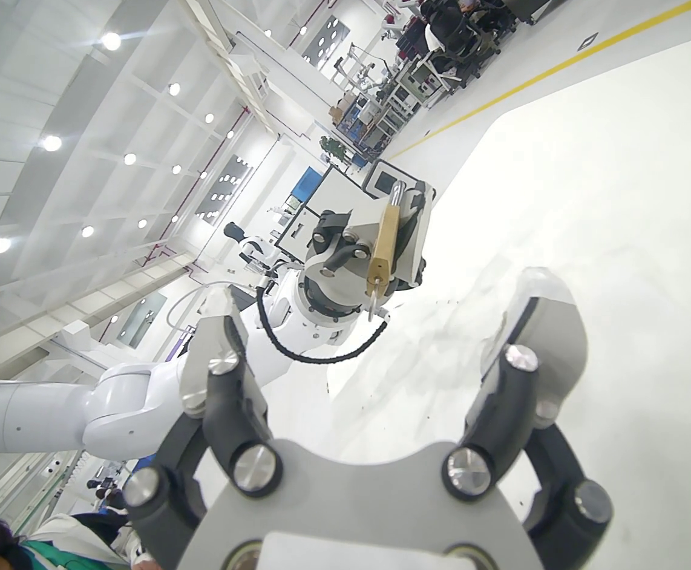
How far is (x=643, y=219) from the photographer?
8.31 inches

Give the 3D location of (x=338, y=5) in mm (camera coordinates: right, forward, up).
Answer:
(-123, 4826, 5106)

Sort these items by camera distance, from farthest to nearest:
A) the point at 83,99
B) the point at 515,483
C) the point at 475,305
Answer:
the point at 83,99 > the point at 475,305 > the point at 515,483

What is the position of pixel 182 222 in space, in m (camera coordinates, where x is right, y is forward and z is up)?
(-3.067, 5.404, 1.198)

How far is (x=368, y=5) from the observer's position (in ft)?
15.838

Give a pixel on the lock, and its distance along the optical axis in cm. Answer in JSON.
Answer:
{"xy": [383, 244], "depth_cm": 16.6}

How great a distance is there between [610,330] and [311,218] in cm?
178.4

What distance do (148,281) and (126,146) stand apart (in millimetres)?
2412

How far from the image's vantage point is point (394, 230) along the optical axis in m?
0.170

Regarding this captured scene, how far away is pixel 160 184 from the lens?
4.757 metres

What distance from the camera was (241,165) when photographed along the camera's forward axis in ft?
17.734

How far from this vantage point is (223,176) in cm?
537.9

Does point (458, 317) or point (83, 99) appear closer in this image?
point (458, 317)

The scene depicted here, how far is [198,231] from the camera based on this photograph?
5.482 meters

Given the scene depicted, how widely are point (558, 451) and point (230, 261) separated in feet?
19.493

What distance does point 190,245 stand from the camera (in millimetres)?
5507

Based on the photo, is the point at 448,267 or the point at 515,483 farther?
the point at 448,267

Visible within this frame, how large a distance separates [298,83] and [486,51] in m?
2.624
